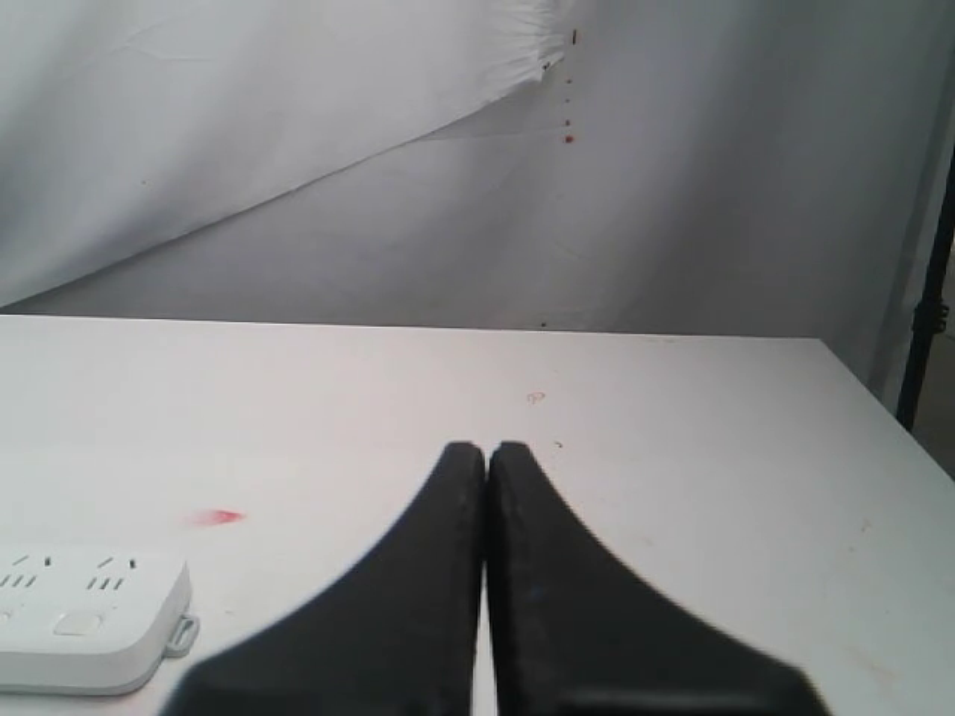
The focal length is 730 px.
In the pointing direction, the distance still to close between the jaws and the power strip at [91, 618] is 17.0 centimetres.
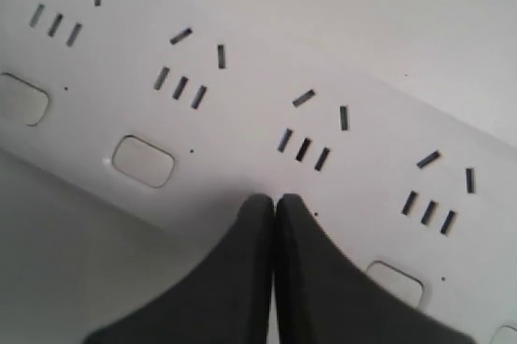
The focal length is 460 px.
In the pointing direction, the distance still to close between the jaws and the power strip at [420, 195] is 2.4 centimetres.
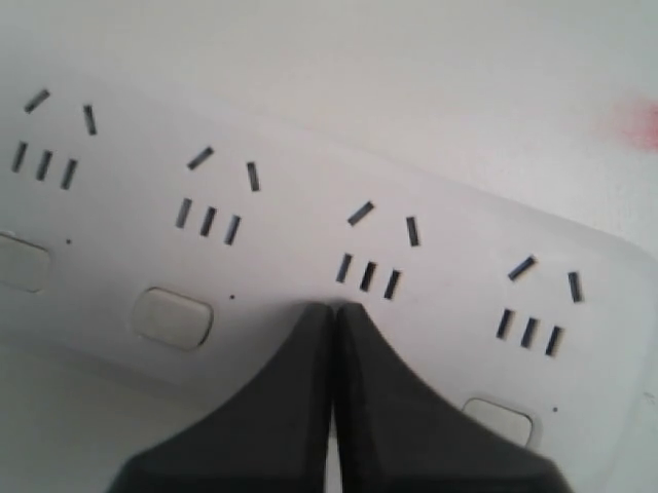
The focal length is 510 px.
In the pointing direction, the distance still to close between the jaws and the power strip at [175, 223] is 1.8 centimetres.
